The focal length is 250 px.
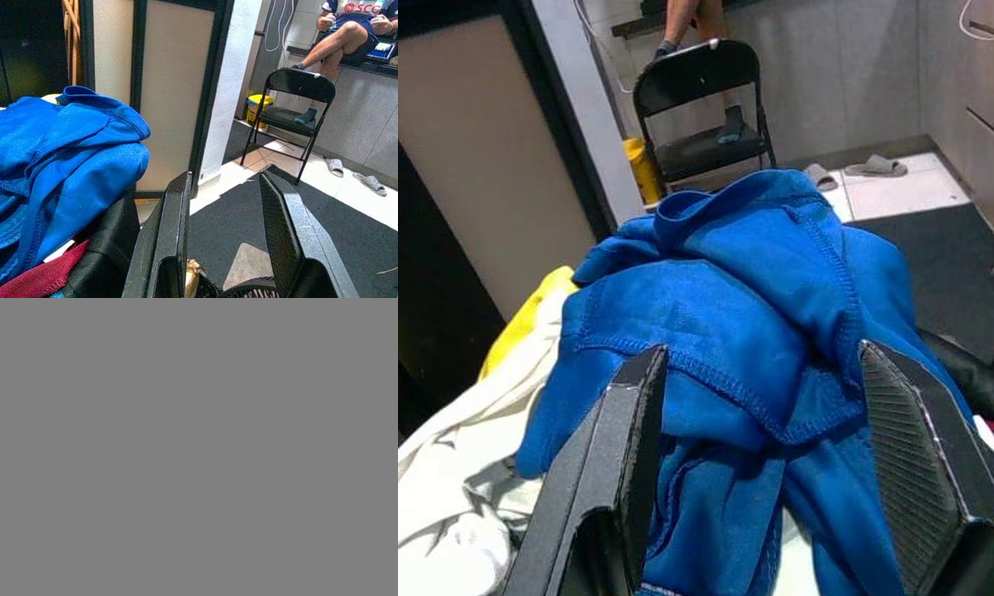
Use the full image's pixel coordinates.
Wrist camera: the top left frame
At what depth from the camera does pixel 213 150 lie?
4.332 ft

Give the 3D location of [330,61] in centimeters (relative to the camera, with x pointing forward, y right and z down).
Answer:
(155.4, 82.6, -53.4)

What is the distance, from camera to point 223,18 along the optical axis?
0.989 metres

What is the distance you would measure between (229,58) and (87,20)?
1.912ft

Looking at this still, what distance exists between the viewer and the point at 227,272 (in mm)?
1006

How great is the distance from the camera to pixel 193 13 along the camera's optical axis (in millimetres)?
958

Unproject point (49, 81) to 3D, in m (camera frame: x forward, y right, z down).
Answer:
(0.433, -0.257, -0.113)

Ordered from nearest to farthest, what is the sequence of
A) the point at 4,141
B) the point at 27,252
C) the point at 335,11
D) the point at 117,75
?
1. the point at 27,252
2. the point at 4,141
3. the point at 117,75
4. the point at 335,11

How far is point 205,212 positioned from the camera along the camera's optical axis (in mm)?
1294

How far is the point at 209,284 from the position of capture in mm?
502

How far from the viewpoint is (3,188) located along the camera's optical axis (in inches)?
8.71

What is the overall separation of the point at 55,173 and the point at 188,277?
0.378m

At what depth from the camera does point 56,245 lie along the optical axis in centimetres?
20.6

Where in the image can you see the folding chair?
(293, 105)

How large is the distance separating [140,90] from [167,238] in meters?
0.979

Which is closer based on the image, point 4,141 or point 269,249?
point 269,249

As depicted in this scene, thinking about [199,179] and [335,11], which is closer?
[199,179]

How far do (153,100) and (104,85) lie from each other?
0.680 feet
